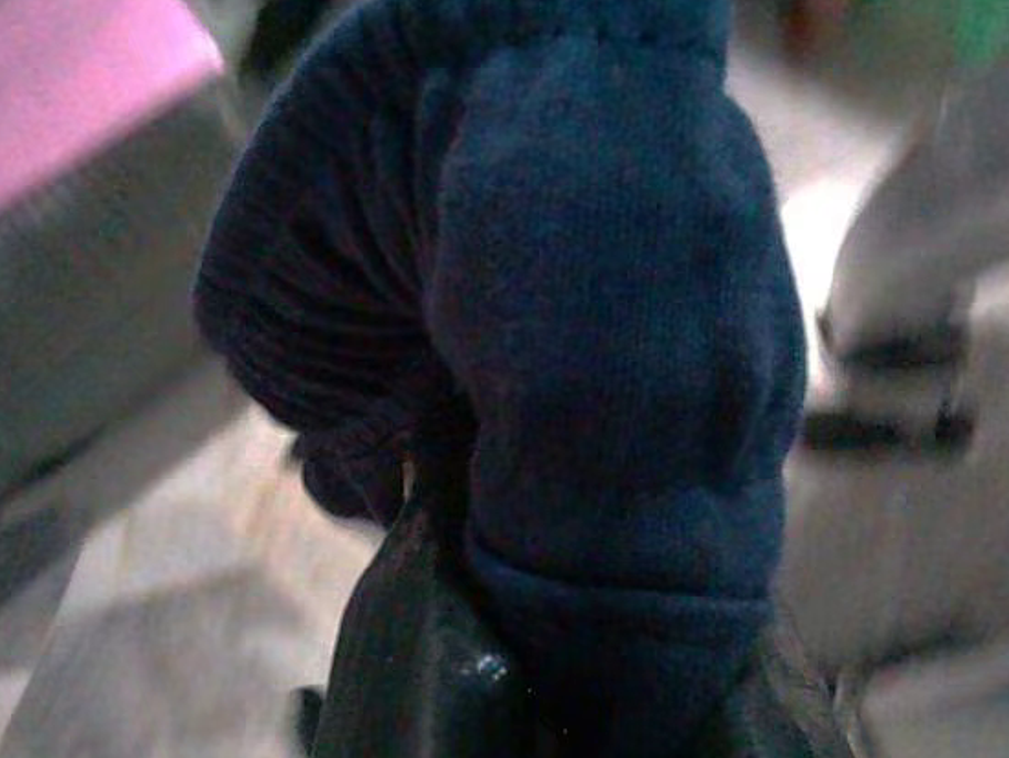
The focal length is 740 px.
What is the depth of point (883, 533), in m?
0.763
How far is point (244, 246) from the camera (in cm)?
9.2
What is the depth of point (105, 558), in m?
1.011
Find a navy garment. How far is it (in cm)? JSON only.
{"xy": [499, 208], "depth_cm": 5.9}
